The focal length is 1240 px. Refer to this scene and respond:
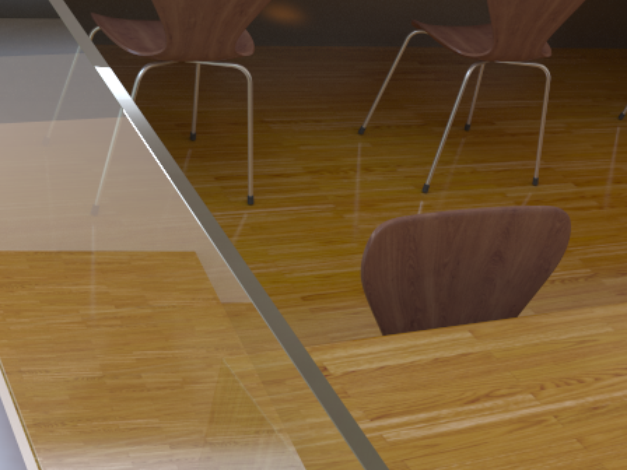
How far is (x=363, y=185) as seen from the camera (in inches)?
137

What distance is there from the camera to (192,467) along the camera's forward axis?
5.03ft

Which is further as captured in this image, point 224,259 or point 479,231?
point 479,231

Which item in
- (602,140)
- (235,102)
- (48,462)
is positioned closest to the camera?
(48,462)

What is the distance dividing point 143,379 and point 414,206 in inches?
72.4

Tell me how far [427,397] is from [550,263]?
49 centimetres

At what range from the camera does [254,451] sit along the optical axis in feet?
4.49

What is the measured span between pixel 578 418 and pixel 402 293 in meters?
0.36

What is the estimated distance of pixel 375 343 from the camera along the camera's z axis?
5.42 ft

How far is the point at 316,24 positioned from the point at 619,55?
1417mm

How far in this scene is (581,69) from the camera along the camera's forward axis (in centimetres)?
477

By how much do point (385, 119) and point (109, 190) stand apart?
222cm

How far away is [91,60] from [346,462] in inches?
34.8

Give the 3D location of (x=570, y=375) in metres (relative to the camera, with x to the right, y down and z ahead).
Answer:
(0.35, 0.19, 1.69)

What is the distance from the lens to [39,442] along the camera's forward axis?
2175 mm

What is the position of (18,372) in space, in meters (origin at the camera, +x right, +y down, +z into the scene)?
(-0.55, 0.26, 2.29)

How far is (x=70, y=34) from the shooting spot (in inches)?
75.5

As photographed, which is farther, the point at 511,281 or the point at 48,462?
the point at 48,462

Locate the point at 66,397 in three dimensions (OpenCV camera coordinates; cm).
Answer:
(-40, 27, 201)

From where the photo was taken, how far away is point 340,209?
3.31m

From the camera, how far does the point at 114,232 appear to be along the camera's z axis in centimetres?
177

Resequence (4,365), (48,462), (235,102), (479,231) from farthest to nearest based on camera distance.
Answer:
(235,102) → (4,365) → (48,462) → (479,231)

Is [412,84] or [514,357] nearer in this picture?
[514,357]
